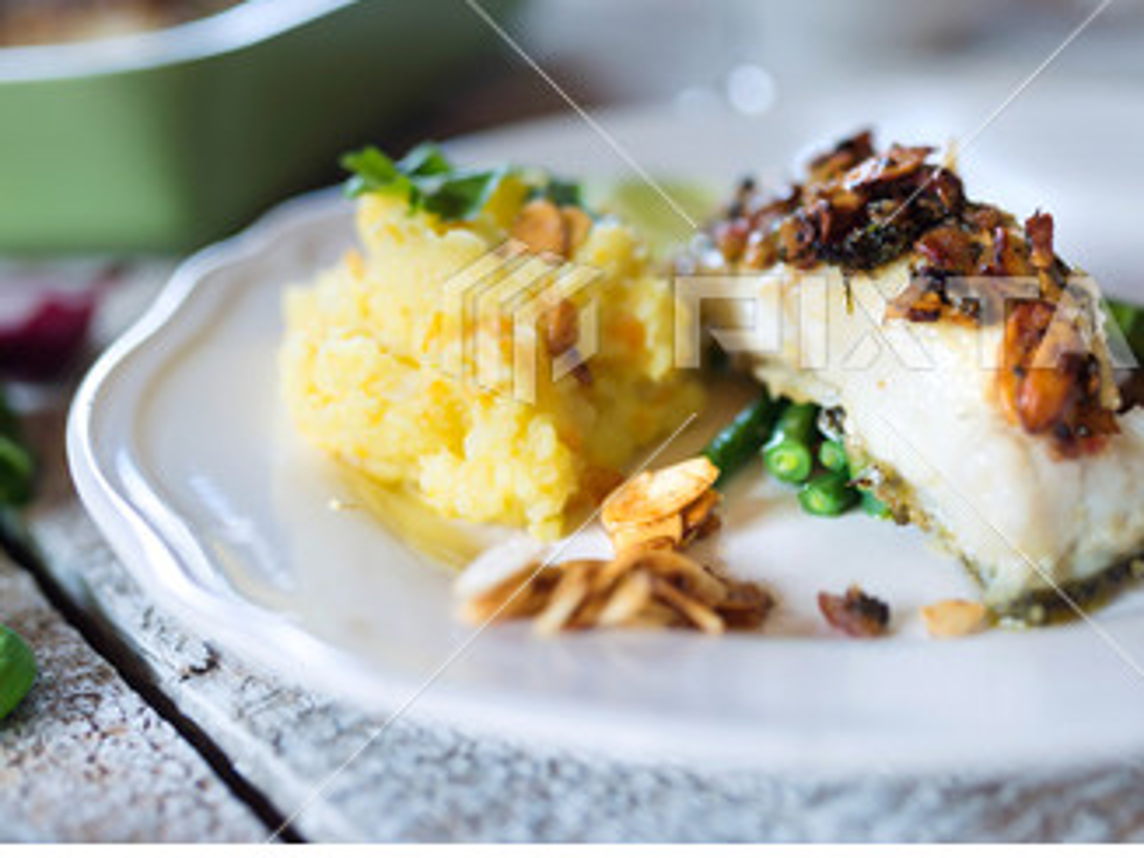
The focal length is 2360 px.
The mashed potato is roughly 7 centimeters across.
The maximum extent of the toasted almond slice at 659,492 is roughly 2 centimeters.
